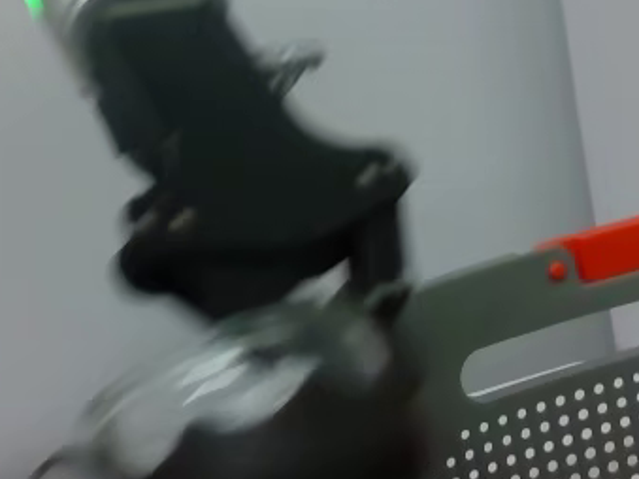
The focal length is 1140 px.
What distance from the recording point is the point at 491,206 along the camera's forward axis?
85.1cm

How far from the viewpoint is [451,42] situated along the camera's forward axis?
813 millimetres

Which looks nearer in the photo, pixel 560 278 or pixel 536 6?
pixel 560 278

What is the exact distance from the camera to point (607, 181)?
82.3 cm

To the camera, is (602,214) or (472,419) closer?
(472,419)

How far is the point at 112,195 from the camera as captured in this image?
2.578ft

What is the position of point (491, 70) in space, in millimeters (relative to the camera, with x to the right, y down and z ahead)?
(123, -121, 825)

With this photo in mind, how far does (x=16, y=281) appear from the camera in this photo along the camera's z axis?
787 millimetres

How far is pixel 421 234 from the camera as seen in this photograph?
2.773 feet

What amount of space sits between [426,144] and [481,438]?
1.107ft

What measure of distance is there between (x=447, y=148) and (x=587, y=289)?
31.0 cm

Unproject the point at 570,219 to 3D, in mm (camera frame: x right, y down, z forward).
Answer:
(186, -15, 866)

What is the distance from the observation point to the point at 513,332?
1.736ft

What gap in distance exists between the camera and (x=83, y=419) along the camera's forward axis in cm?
82.2

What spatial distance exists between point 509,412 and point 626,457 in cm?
6.8

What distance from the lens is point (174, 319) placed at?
0.82 m

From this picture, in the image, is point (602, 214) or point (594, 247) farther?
point (602, 214)

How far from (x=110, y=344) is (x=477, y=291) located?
37.0cm

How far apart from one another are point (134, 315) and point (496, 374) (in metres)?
0.28

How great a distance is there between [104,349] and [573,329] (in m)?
0.36

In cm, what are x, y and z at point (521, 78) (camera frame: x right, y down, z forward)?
(14.5, -11.6, 83.0)
